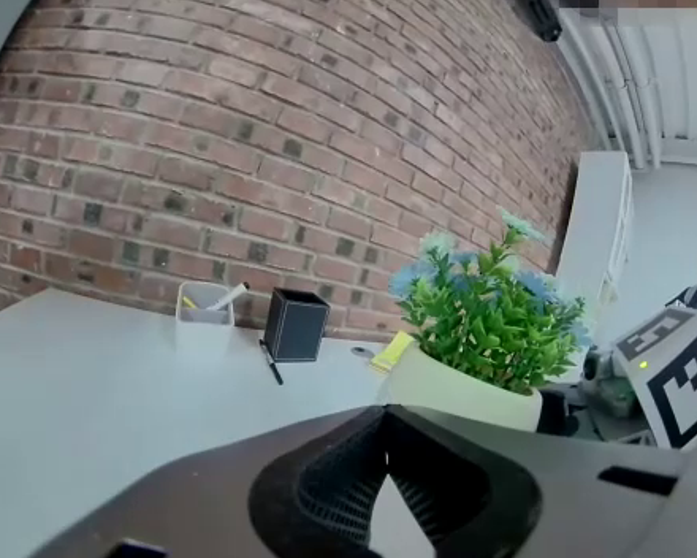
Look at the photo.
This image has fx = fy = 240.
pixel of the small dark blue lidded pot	small dark blue lidded pot not visible
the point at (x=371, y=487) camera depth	8.3 centimeters
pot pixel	(x=463, y=390)
